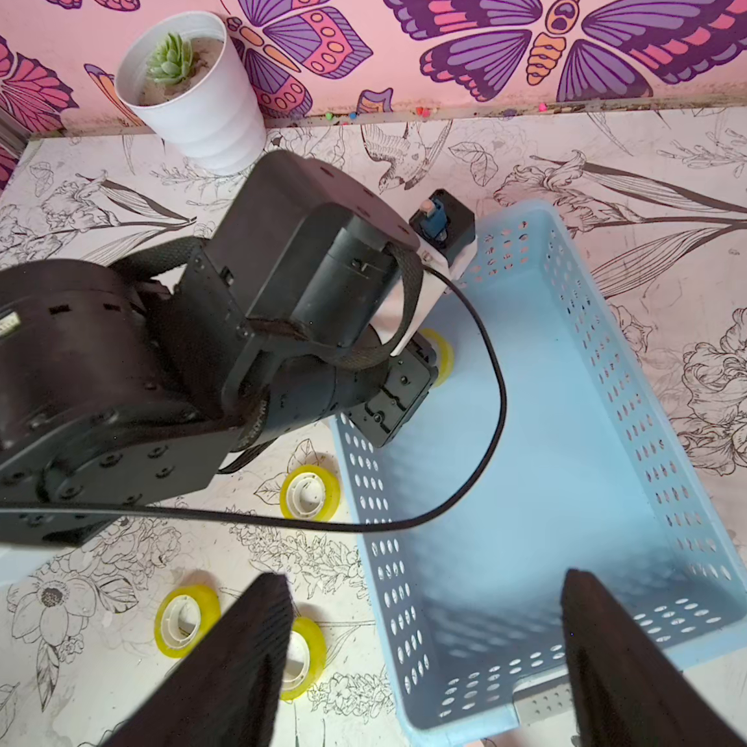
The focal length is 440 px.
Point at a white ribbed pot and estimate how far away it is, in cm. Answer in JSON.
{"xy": [208, 121], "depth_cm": 46.6}
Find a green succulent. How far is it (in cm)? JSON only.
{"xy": [172, 56], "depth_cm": 45.6}
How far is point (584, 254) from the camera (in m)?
0.414
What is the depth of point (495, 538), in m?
0.346
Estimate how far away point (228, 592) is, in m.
0.376
